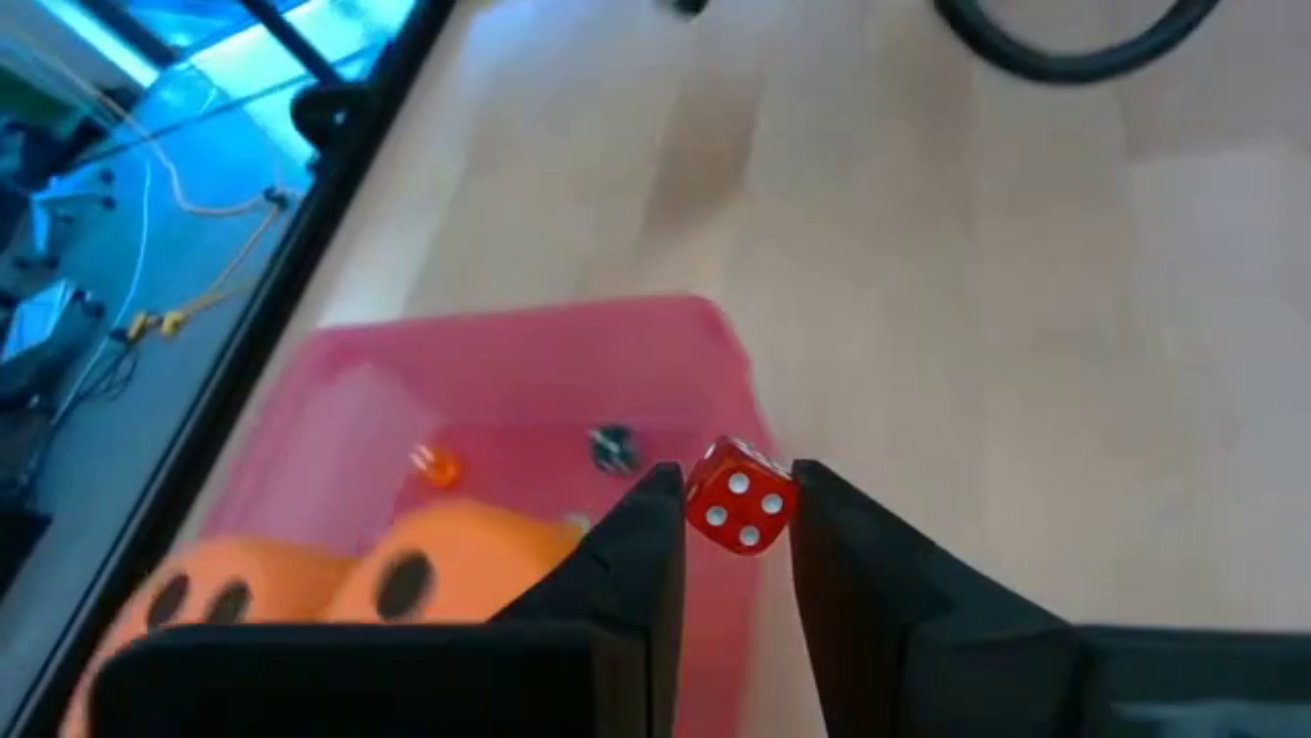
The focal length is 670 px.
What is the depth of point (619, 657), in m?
0.050
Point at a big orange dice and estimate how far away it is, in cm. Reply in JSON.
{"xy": [308, 599], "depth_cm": 18.7}
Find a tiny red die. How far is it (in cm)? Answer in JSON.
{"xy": [738, 505], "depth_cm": 10.3}
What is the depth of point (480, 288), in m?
0.351
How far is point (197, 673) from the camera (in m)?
0.036
